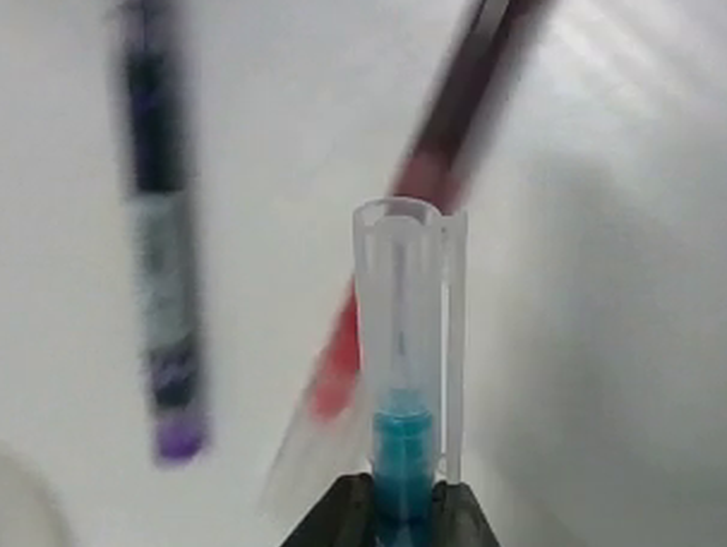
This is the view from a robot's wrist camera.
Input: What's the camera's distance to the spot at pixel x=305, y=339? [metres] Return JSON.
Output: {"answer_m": 0.189}
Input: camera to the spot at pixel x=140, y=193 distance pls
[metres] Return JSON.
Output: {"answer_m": 0.189}
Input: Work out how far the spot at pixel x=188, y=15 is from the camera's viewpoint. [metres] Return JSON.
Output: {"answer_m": 0.183}
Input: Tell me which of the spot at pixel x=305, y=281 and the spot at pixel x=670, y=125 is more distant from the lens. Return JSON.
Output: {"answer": "spot at pixel x=305, y=281"}
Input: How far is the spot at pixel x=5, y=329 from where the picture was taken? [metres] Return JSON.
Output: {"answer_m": 0.223}
